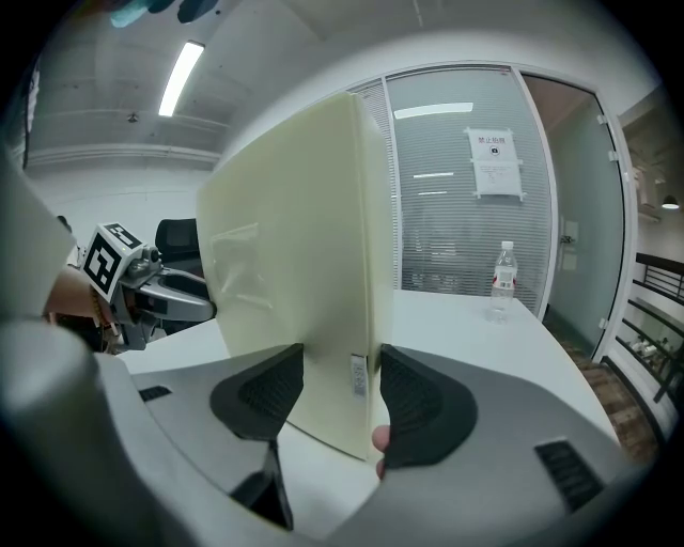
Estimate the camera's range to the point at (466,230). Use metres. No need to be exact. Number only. 0.87
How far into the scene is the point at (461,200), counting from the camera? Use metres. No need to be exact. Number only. 0.84
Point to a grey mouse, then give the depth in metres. Can't see any grey mouse
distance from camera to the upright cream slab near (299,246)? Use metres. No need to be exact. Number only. 0.08
